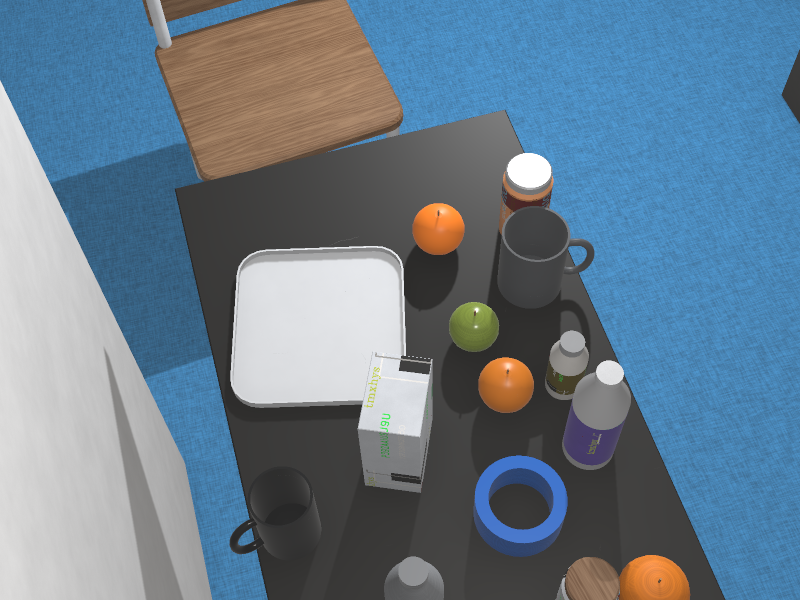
From the camera, how far is the surface at (247, 298)? A rough figure will do.
=> 1.5 metres
Which of the surface at (311, 258) and the surface at (284, 559) is the camera farther from?
=> The surface at (311, 258)
What's the z-distance of the bottle @ (566, 365) from the camera? A rough figure will do.
=> 1.3 metres
What depth would a depth sensor at the camera report for the box @ (396, 421)? A rough figure will do.
=> 1.2 metres
does the surface at (146, 231) exceed 1.8 metres in distance from the camera
Return a boolean.
=> True
Give me the range from the camera to the surface at (189, 296). A rough figure will do.
=> 2.6 metres
The box @ (396, 421) to the surface at (311, 258), how far? A rough figure will do.
=> 0.4 metres
Depth estimate for the surface at (327, 205), please. A rough figure will do.
=> 1.6 metres
